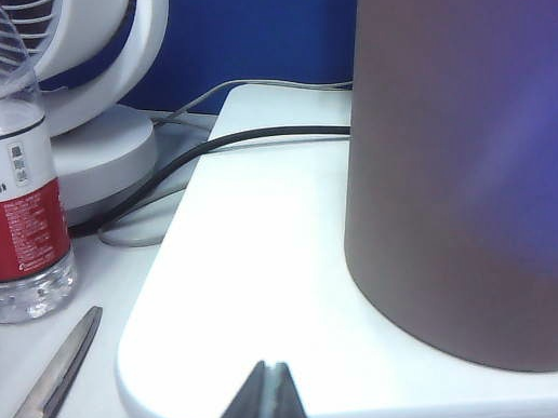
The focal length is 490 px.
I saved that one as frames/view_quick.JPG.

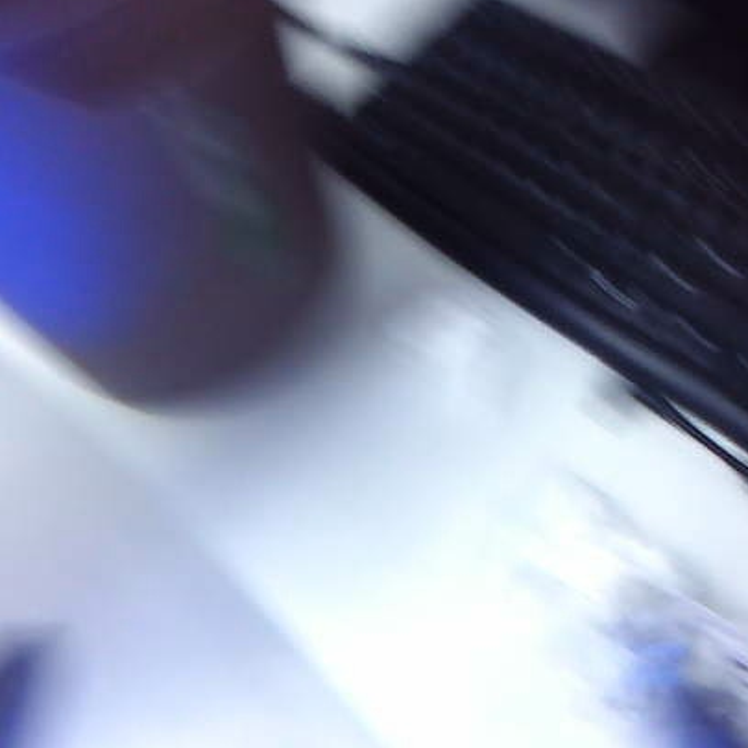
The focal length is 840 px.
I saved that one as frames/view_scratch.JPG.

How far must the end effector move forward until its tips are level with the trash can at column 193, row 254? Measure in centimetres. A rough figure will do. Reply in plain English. Approx. 22 centimetres.
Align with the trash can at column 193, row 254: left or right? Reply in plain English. left
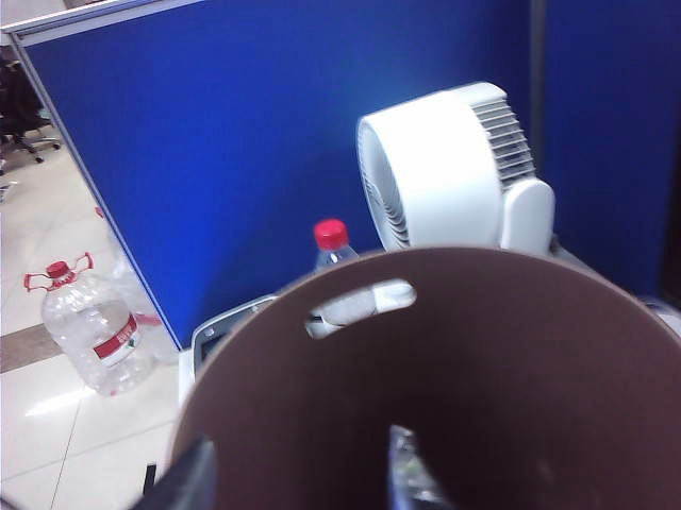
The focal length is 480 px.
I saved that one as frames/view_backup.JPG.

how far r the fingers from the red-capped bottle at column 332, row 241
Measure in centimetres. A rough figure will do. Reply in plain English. About 40 centimetres.
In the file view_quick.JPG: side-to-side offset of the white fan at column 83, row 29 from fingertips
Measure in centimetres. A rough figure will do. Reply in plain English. My estimate is 16 centimetres to the left.
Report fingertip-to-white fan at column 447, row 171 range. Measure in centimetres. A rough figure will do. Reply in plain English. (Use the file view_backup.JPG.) 41 centimetres in a straight line.
